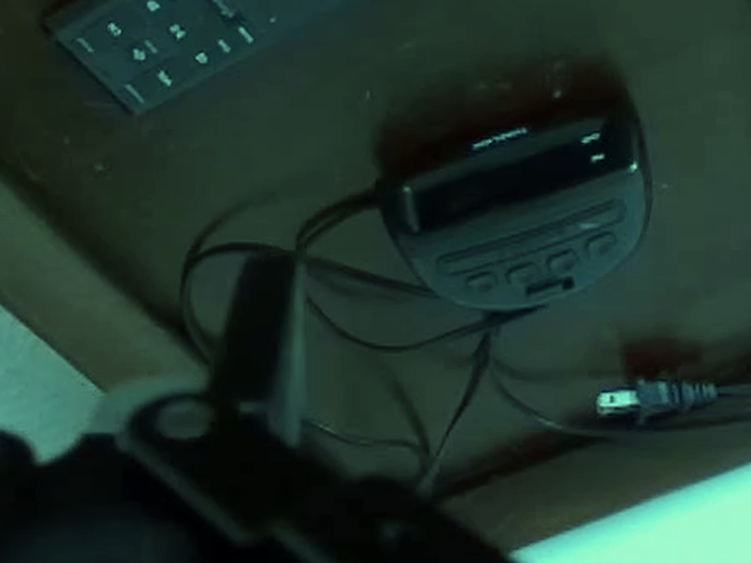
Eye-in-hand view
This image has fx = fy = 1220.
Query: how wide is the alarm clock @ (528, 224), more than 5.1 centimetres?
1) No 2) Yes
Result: 2
